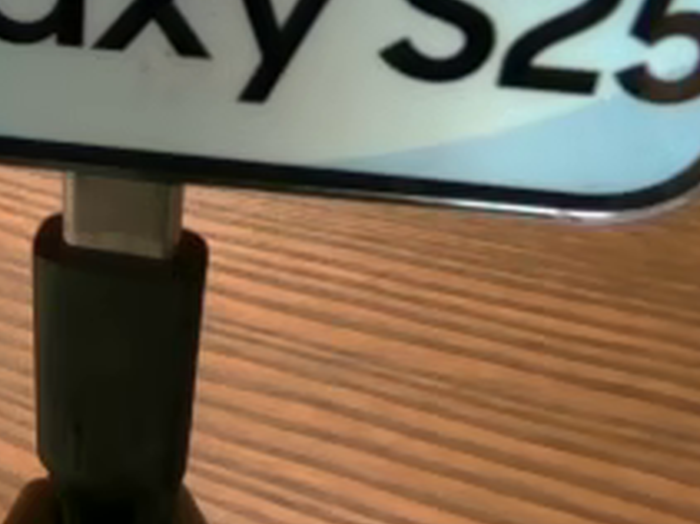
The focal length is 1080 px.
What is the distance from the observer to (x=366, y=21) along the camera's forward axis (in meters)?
0.061

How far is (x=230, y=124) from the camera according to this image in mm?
65

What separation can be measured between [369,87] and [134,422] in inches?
1.46

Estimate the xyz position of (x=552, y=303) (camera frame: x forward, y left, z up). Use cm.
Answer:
(31.8, -5.3, -1.0)

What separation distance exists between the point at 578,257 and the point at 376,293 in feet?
0.189

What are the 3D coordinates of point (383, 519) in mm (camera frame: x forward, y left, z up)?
(331, -7, -74)

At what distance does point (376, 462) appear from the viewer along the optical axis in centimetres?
33.2

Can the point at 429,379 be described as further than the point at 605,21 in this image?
Yes

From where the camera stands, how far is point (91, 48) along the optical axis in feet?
0.200

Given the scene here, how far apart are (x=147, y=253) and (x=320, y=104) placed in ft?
0.074

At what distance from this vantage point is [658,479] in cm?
31.0

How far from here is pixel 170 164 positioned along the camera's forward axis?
0.218ft

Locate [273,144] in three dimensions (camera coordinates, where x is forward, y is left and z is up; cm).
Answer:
(6.6, 0.5, 0.7)

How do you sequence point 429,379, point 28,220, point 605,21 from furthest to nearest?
point 28,220 → point 429,379 → point 605,21

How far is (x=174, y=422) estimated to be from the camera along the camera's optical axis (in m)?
0.087

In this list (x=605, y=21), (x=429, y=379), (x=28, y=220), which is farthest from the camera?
(x=28, y=220)

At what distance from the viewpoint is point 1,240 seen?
375mm

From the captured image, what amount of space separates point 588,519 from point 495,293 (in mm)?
63

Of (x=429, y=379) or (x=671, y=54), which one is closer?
(x=671, y=54)

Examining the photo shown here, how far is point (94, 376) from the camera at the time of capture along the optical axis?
84 mm

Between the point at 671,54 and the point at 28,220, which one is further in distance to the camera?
the point at 28,220

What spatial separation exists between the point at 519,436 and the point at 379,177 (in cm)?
26.2

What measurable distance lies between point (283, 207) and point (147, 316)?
0.261 metres
